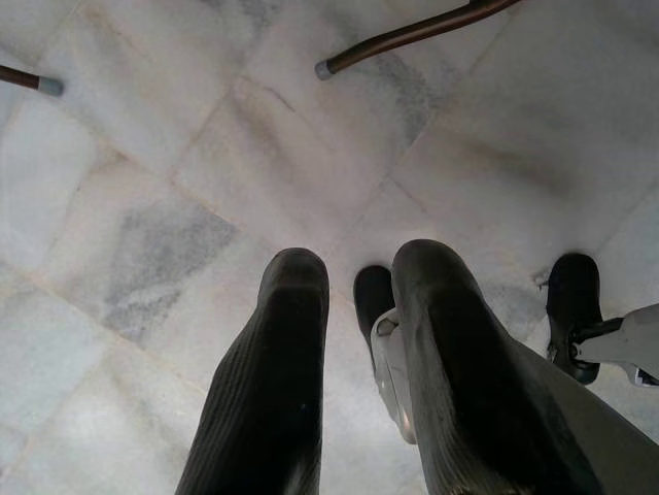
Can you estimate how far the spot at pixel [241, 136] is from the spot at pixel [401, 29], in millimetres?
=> 286 millimeters
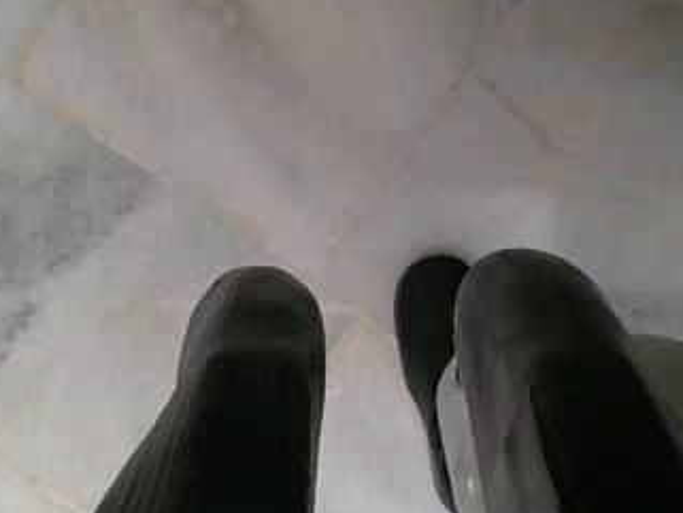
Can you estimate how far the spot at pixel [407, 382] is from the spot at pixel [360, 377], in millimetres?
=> 37 millimeters
